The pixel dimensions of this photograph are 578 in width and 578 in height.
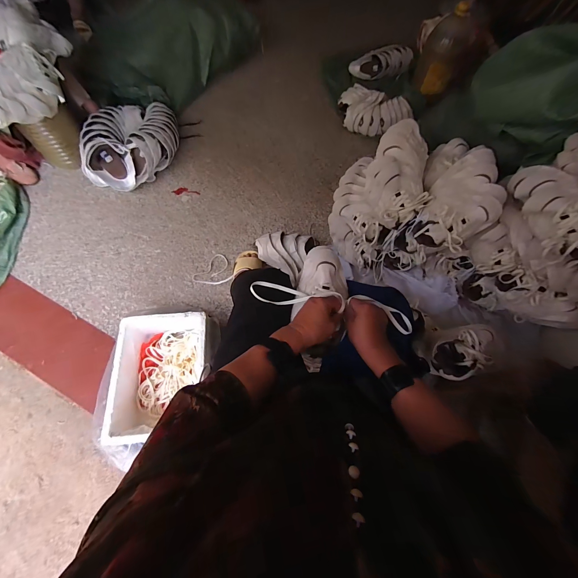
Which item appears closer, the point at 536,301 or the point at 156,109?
the point at 536,301

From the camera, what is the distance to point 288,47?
5.294 feet

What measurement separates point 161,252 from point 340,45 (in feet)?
5.51

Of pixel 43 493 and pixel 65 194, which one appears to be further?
pixel 65 194

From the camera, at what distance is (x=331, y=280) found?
56.7 cm

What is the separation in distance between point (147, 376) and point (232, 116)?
1.33m

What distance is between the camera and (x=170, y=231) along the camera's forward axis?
3.636 ft

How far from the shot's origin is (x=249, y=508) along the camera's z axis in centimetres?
19.1

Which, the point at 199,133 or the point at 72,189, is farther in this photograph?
the point at 199,133

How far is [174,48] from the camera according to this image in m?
1.32

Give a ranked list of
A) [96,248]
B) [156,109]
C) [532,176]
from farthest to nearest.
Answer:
[156,109] > [96,248] > [532,176]

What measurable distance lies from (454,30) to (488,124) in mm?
958

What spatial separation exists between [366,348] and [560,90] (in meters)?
0.72

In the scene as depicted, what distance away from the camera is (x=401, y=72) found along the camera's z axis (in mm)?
1547

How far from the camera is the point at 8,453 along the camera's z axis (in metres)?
0.82

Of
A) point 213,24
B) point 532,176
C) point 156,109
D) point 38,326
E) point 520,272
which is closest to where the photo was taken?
point 532,176

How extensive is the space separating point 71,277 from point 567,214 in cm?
150.8

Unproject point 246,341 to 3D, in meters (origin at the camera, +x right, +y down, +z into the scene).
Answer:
(-0.083, 0.102, 0.524)

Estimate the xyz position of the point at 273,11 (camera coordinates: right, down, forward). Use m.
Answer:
(-0.096, -1.731, 1.667)

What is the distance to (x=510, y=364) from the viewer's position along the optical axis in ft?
2.78

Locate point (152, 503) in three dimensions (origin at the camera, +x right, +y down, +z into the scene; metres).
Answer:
(-0.092, 0.145, 0.181)

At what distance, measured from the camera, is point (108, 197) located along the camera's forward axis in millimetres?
1150

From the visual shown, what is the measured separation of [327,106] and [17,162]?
1.49 metres
